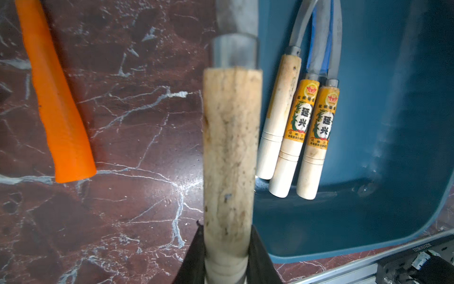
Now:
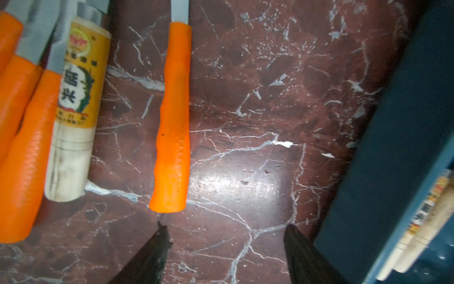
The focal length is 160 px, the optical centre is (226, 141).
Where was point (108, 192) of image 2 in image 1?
[19, 179]
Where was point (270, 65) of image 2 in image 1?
[135, 21]
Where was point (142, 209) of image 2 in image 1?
[60, 189]
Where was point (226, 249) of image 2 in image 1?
[161, 211]
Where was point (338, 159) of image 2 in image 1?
hidden
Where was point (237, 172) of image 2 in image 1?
[142, 132]
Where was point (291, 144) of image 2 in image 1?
[186, 93]
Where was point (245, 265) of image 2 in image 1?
[186, 224]
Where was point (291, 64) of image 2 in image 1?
[156, 16]
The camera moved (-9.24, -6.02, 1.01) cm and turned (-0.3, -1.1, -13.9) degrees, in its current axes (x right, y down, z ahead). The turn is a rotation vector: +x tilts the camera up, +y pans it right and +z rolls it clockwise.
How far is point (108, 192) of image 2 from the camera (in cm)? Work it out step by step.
In image 1: (19, 179)
Lens distortion: small
With the camera's turn undone = (19, 179) rotated by (0.3, 1.1, 13.9) degrees = (24, 128)
Shift in x = 24 - 108 = -84 px
Pixels from centre = 24 - 226 = -202 px
Depth = (focal length * move right - pixels from centre * move ahead) / shift = (160 * (-9.24) - (-202) * 1.01) / (-84) = (-1478.4 - (-204.02)) / (-84) = -1274.38 / (-84) = 15.2 cm
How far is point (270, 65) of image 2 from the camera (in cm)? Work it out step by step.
In image 1: (135, 21)
Lens distortion: small, but non-square pixels can throw off triangulation
Estimated depth ≈ 13.9 cm
